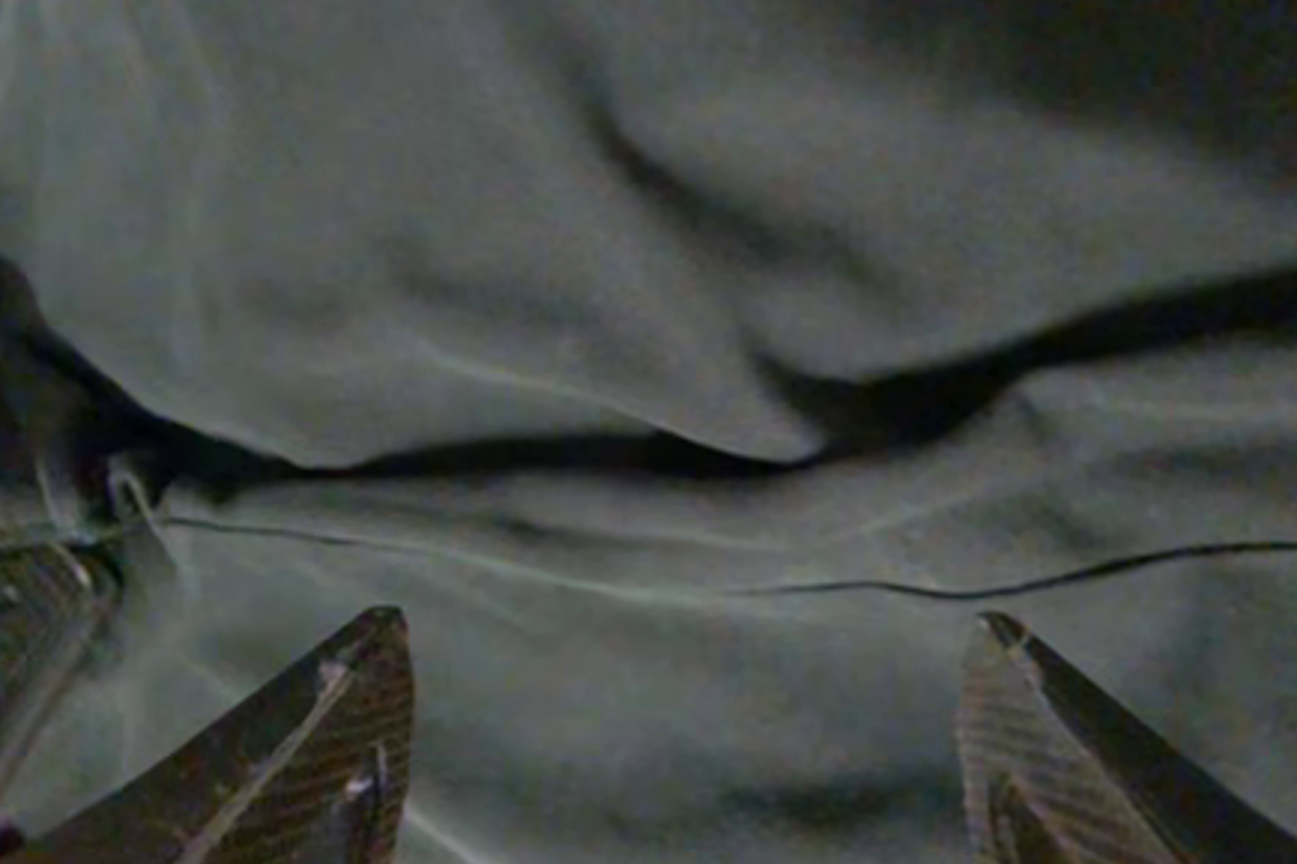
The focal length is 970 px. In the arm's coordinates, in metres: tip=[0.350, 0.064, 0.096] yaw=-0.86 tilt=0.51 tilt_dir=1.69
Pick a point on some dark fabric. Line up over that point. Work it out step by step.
Dark fabric: at (766, 231)
Going straight down, the gripper lands at: (902, 456)
Offset right in the image ≈ -0.028 m
Offset up in the image ≈ 0.040 m
Image right, in the arm's axes = (cos(yaw), sin(yaw)) = (cos(-0.86), sin(-0.86)) = (0.652, -0.758)
Image up, in the arm's axes = (-sin(yaw), cos(yaw)) = (0.758, 0.652)
Move = offset right × image right + offset up × image up = -0.028 × (0.652, -0.758) + 0.040 × (0.758, 0.652) = (0.012, 0.047) m
New position = tip + move = (0.350, 0.064) + (0.012, 0.047) = (0.362, 0.111) m
Distance to move = √(0.012² + 0.047²) = 0.049 m
Lined up before the move (within 0.02 m)? 0.049 ≥ 0.02, so no
